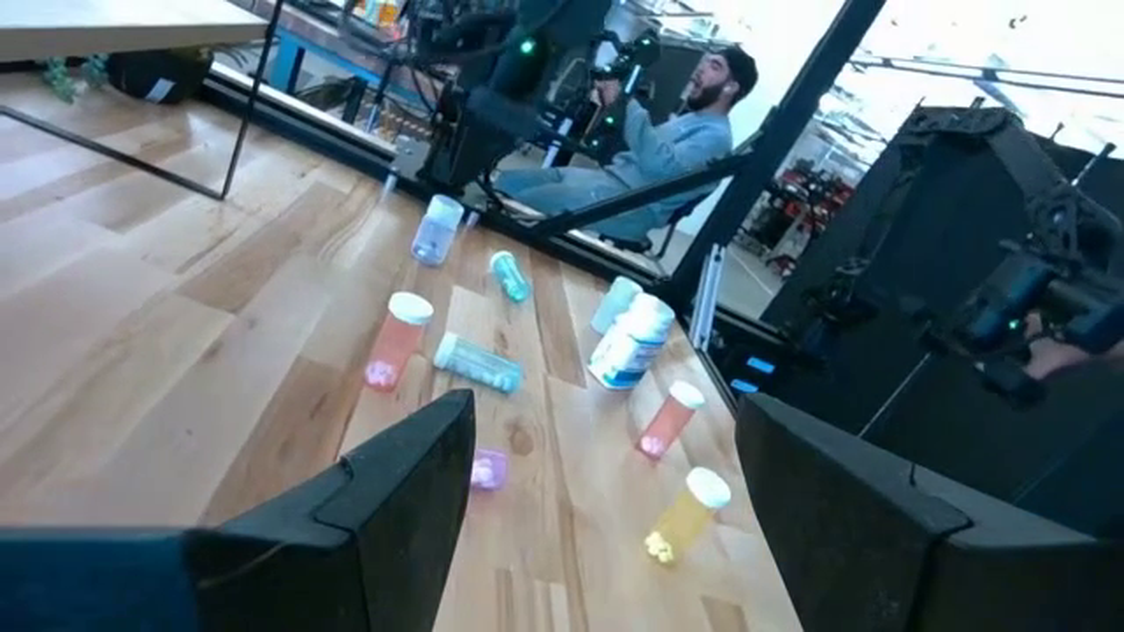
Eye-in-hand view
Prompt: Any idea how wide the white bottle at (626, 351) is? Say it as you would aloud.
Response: Two inches.

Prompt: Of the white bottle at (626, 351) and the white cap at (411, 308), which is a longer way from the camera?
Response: The white bottle.

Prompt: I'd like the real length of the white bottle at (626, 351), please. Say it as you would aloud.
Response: Four inches.

